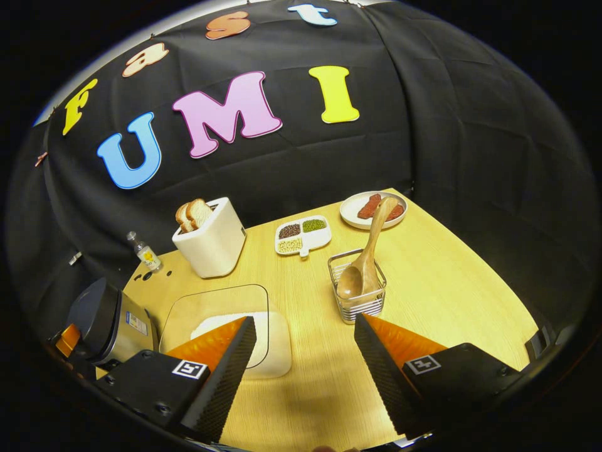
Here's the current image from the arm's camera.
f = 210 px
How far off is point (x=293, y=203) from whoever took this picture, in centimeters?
83.3 centimeters
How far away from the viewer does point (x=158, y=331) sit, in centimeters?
36.5 centimeters
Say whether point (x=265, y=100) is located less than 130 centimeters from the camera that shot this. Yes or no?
yes
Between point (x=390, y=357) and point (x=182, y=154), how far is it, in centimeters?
80.6 centimeters
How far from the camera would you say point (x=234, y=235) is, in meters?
0.586 meters
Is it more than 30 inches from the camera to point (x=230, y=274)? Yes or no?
no
